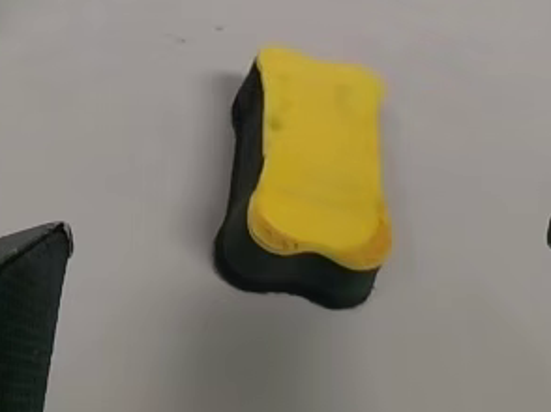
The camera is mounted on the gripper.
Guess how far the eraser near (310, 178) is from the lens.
0.146 metres
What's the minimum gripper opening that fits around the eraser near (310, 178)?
0.031 metres
